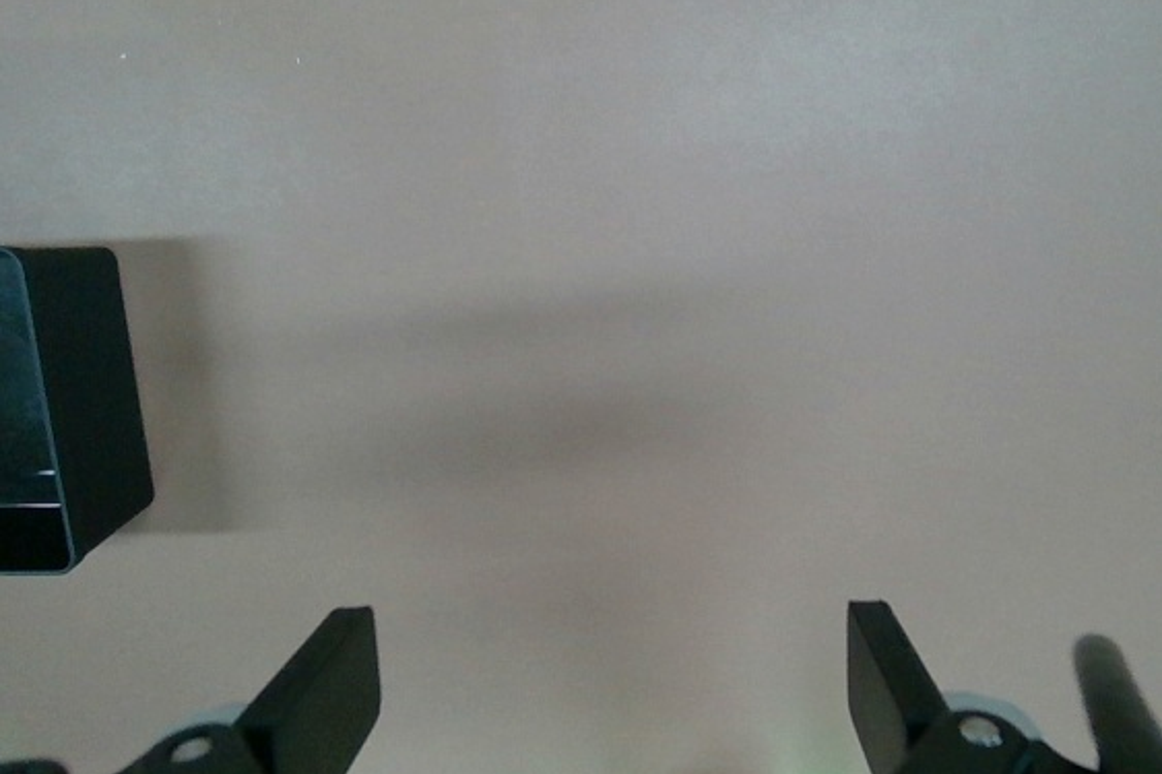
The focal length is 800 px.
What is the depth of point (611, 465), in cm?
64.9
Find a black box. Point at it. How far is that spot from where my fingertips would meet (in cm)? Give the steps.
Where the fingertips would meet: at (613, 616), depth ≈ 16.4 cm
Black box: at (75, 467), depth ≈ 57.5 cm
Ahead = object depth − fingertip depth = 57.5 − 16.4 = 41.1 cm
Right of the fingertips ≈ -41.9 cm
Down from the fingertips ≈ 4.4 cm
Straight-line distance = √(ahead² + right² + down²) = √(41.1² + (-41.9)² + 4.4²) = 58.9 cm
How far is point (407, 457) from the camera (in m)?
0.659
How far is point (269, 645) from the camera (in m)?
0.700
